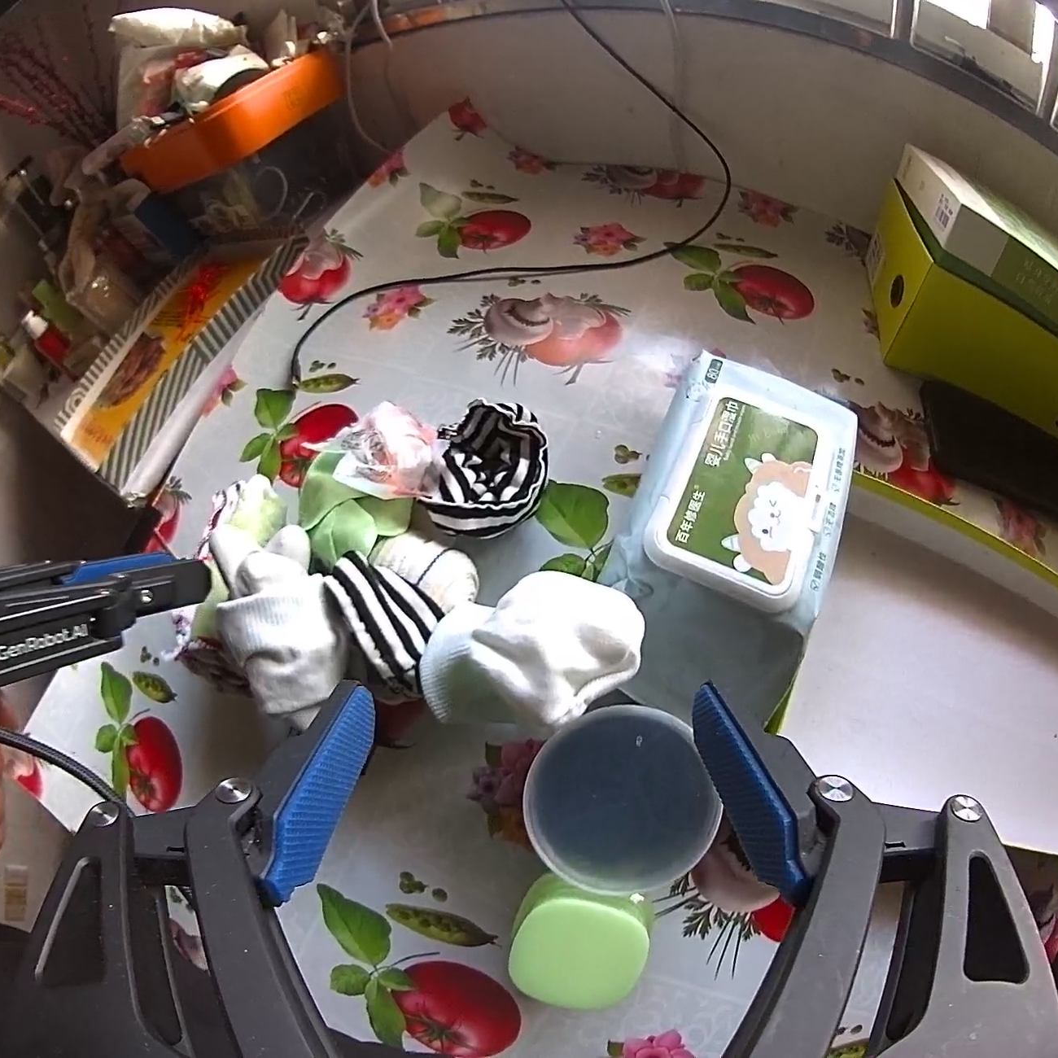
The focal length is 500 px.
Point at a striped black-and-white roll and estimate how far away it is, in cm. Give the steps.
Location: (496, 456)
Endpoints: (441, 456), (545, 484)
Span in pixels = √((545 - 441)² + (484 - 456)²) = 108 px
True span ≈ 5.2 cm
Depth = focal length · true span / span in pixels = 500 · 5.2 / 108 = 24.1 cm
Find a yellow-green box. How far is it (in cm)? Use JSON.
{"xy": [917, 310], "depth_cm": 22.2}
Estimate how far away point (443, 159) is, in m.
0.380
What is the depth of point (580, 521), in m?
0.262
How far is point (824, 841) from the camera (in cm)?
6.3
